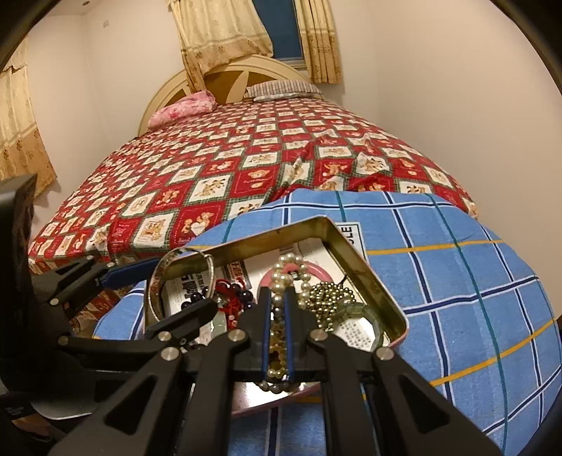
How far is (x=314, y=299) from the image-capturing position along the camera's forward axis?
175 millimetres

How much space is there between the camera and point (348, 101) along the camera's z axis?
71.08 inches

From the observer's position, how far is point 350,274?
20.6 cm

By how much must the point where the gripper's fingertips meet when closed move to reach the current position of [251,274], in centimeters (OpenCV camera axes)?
(-2.5, 0.0, 9.7)

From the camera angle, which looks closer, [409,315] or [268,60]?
[409,315]

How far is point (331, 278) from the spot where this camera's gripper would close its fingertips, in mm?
97

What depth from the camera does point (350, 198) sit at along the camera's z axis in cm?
29.9

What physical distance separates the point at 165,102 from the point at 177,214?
6.657ft

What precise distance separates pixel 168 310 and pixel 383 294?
0.207 m

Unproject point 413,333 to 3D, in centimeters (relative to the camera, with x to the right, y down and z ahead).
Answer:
(13.1, 8.7, 15.6)

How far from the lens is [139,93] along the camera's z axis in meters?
1.501

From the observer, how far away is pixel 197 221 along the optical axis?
352 mm

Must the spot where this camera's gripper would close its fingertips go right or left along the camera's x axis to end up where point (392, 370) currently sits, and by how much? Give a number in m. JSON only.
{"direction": "right", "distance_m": 0.037}

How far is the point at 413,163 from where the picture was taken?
0.403m

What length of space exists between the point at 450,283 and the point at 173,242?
0.404 m

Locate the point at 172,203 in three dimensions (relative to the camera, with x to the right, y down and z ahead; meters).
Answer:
(-0.204, -0.074, 0.394)

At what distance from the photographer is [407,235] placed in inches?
9.27

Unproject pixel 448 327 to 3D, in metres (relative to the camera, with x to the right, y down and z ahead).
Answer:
(0.171, 0.086, 0.146)

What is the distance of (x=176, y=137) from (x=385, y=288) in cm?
116.6

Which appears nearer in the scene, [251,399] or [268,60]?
[251,399]

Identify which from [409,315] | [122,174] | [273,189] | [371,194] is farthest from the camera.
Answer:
[122,174]

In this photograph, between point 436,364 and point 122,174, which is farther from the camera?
point 122,174

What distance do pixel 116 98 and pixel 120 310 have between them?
8.365ft

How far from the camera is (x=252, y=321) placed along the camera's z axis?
0.291ft

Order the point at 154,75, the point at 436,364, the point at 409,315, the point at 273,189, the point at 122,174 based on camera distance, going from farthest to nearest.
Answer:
the point at 154,75 → the point at 122,174 → the point at 273,189 → the point at 409,315 → the point at 436,364

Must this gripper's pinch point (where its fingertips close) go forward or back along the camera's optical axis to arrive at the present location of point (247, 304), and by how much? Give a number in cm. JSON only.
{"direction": "forward", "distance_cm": 6.2}

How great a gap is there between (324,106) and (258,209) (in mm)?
1140
